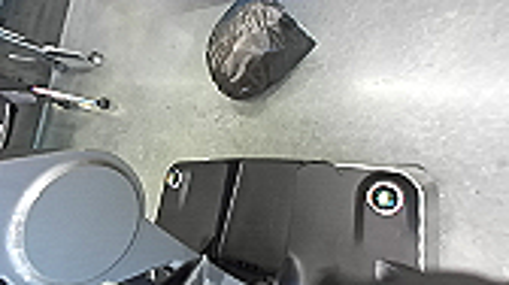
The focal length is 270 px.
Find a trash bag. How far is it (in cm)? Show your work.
Location: (262, 43)
Edge pixels: (223, 20), (281, 78)
Apparent span = sqrt((281 - 223)^2 + (78 - 20)^2) = 82 px
Physical span: about 24.6 cm
Distance = focal length * physical span / apparent span = 270 * 24.6 / 82 = 81.0 cm
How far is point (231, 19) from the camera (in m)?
0.815
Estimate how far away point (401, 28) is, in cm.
77.6
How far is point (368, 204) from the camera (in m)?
0.476
